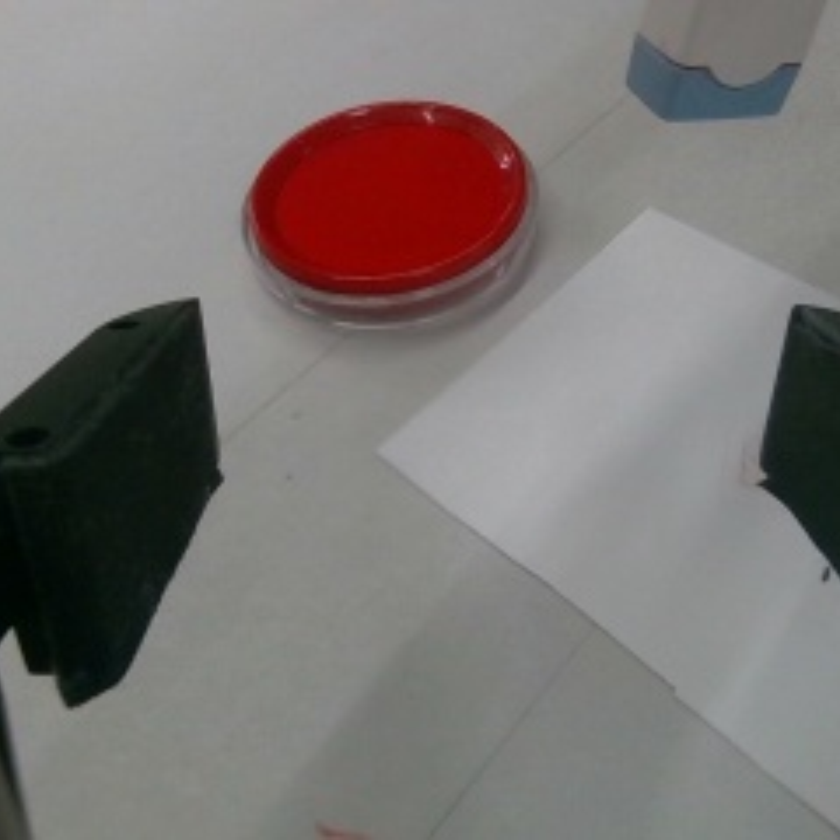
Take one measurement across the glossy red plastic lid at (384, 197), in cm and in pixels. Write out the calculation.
Real span ≈ 7.5 cm
Endpoints: (250, 197), (530, 197)
Span in the image = 530 − 250 = 280 px
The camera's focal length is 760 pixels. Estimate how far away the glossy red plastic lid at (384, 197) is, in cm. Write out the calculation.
Depth = focal length × real span ÷ span in the image = 760 × 7.5 ÷ 280 = 20.4 cm
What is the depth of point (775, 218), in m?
0.206
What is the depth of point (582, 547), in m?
0.156
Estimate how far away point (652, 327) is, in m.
0.188
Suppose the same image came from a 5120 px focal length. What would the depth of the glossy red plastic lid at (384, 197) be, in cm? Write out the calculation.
Depth = focal length × real span ÷ span in the image = 5120 × 7.5 ÷ 280 = 137.1 cm
